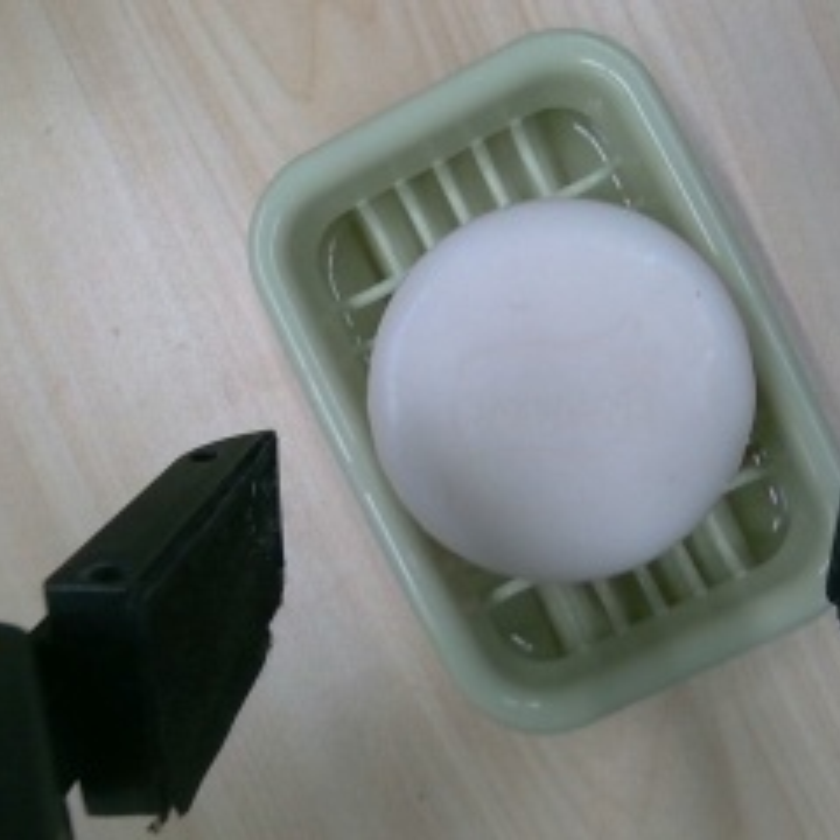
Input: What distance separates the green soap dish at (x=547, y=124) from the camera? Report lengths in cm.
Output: 15.7 cm
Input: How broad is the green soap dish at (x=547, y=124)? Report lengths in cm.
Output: 8.4 cm
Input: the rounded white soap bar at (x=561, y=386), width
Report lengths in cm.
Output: 6.2 cm
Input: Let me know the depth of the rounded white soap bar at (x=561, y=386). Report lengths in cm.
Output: 12.1 cm
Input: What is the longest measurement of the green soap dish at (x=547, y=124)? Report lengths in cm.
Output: 12.0 cm
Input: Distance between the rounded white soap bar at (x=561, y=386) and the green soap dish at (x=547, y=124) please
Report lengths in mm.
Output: 66 mm
